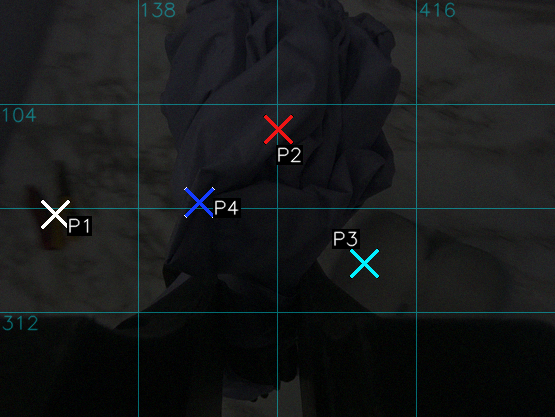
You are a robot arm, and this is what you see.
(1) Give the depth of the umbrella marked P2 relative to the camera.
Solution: 88mm.
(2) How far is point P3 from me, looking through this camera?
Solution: 361mm.
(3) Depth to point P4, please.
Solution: 86mm.
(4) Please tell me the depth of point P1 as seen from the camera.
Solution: 618mm.
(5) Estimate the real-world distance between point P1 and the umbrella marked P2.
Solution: 664mm.
